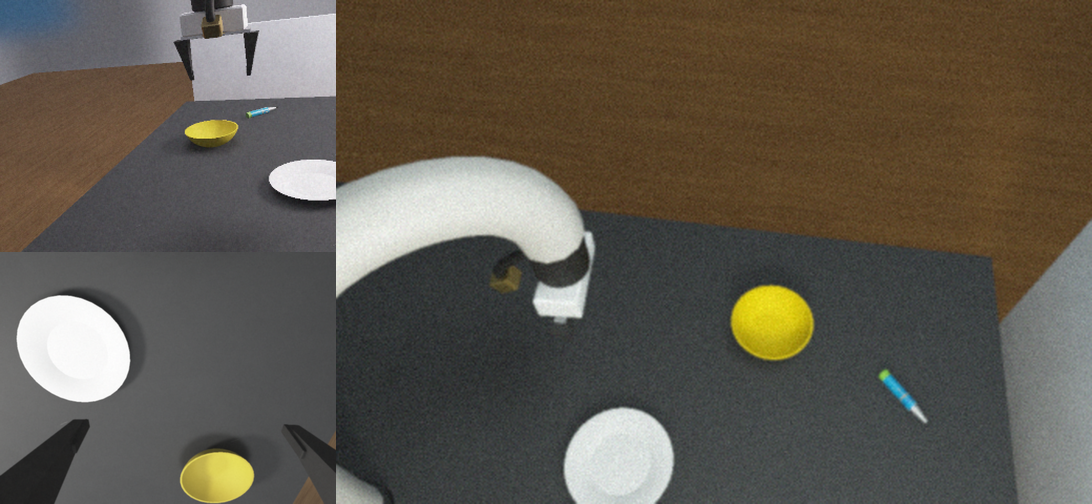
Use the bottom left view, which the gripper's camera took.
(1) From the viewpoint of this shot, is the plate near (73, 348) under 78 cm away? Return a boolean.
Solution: true
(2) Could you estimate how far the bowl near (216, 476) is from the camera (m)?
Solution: The distance between the lens and the bowl near (216, 476) is 0.440 m.
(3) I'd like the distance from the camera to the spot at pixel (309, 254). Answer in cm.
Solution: The spot at pixel (309, 254) lies at roughly 26.9 cm from the camera.
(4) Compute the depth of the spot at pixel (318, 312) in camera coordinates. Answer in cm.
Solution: Seen from the camera, the spot at pixel (318, 312) lies at a depth of 29.9 cm.
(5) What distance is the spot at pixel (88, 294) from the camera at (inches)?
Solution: Looking through the camera, the spot at pixel (88, 294) is about 11.5 in away.
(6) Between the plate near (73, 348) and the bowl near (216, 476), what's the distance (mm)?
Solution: In the real scene, the plate near (73, 348) and the bowl near (216, 476) are separated by 369 mm, point to point.
